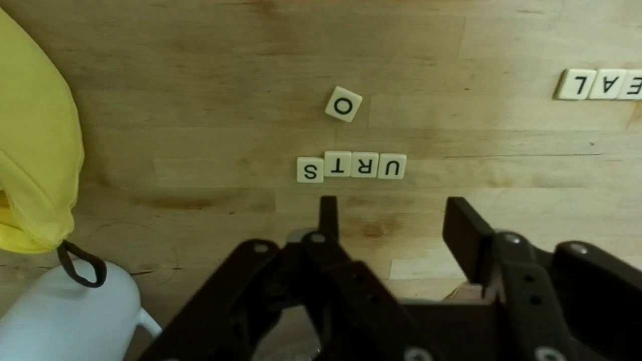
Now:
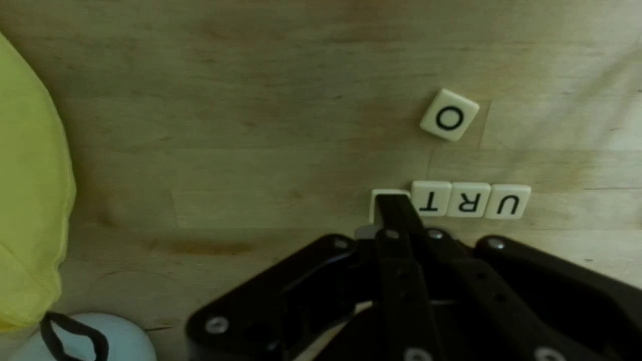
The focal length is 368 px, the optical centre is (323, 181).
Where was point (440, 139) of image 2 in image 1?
[339, 121]
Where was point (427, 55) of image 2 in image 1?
[325, 64]
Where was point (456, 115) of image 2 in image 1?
[347, 104]
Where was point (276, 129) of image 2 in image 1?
[227, 113]
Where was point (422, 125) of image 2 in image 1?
[326, 111]
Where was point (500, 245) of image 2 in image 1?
on the gripper
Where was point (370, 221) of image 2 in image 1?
[297, 181]
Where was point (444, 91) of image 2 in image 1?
[337, 88]
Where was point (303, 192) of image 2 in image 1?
[248, 159]
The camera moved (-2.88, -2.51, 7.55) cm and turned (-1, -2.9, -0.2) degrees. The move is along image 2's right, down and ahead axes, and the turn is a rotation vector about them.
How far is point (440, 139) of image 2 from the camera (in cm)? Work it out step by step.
In image 1: (339, 121)
Lens distortion: small
Without the rotation = (339, 121) rotated by (1, 2.9, 0.2) degrees = (358, 114)
Shift in x = 358 - 440 = -82 px
Pixels from centre = 358 - 323 = 35 px
Depth = (focal length * move right - pixels from centre * move ahead) / shift = (368 * (-2.88) - 35 * 7.55) / (-82) = (-1059.84 - 264.25) / (-82) = -1324.09 / (-82) = 16.1 cm
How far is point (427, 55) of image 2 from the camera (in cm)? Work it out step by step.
In image 1: (325, 64)
Lens distortion: small
Without the rotation = (325, 64) rotated by (1, 2.9, 0.2) degrees = (344, 57)
Shift in x = 344 - 427 = -83 px
Pixels from centre = 344 - 323 = 21 px
Depth = (focal length * move right - pixels from centre * move ahead) / shift = (368 * (-2.88) - 21 * 7.55) / (-83) = (-1059.84 - 158.55) / (-83) = -1218.39 / (-83) = 14.7 cm
